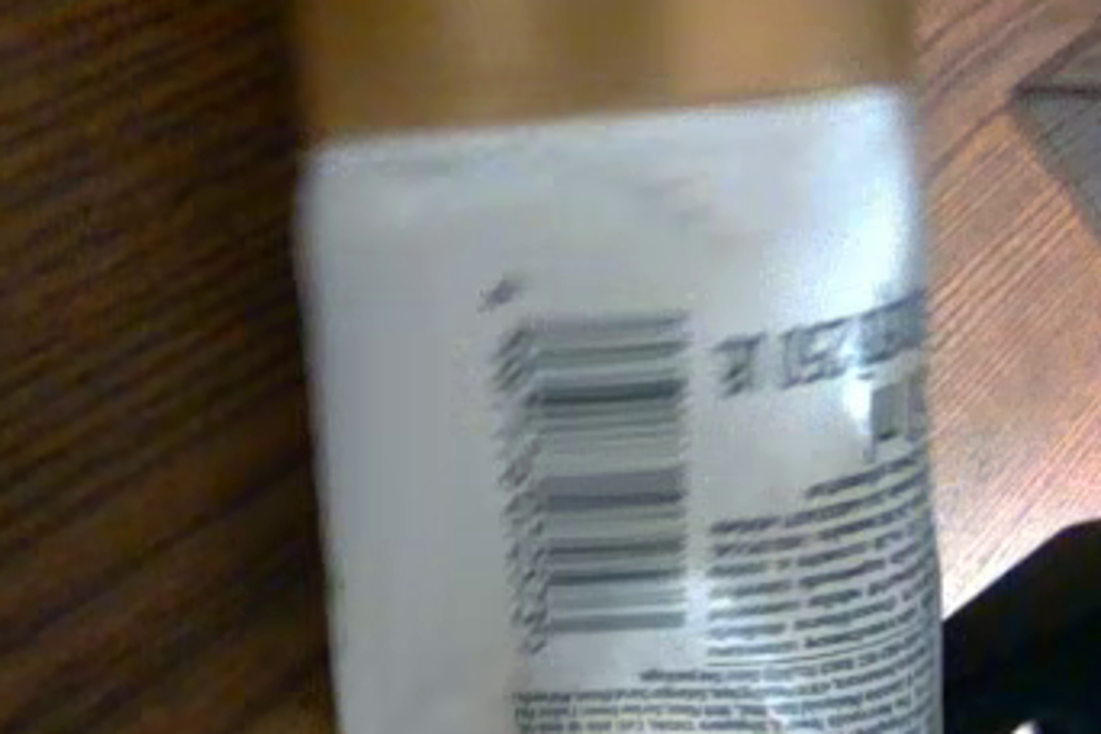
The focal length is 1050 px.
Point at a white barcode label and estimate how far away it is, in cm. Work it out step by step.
Pixel: (590, 375)
Endpoints: (590, 324), (604, 632)
Apparent size = √((604 − 590)² + (632 − 324)²) = 308 px
True size ≈ 2.5 cm
Distance = focal length × true size / apparent size = 1050 × 2.5 / 308 = 8.5 cm
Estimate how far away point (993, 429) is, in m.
0.19
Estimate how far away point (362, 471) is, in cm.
8.6
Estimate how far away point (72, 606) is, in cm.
9.4
